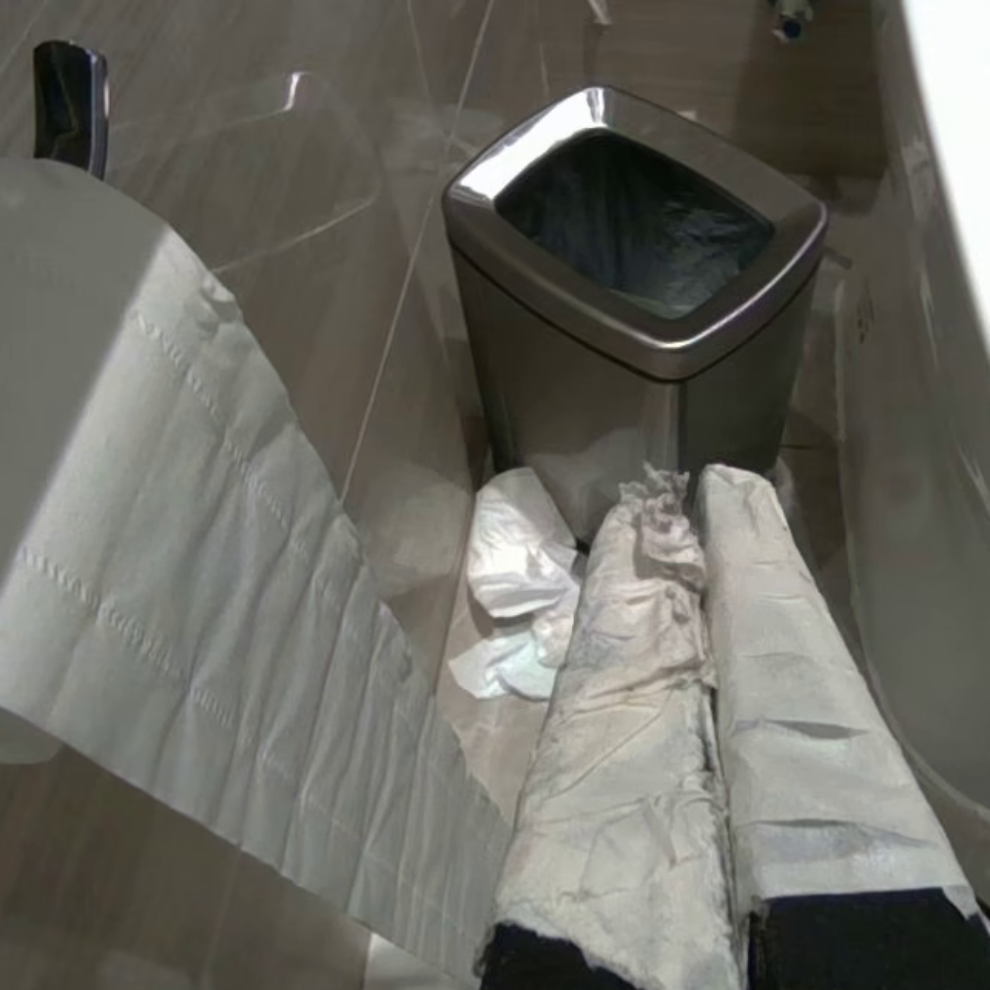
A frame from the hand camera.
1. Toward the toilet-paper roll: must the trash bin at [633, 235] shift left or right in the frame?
Left.
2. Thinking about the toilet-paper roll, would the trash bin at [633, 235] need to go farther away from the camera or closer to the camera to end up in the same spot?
Closer.
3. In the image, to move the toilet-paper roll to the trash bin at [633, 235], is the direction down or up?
Up.
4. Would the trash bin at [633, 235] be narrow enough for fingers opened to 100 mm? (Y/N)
N.
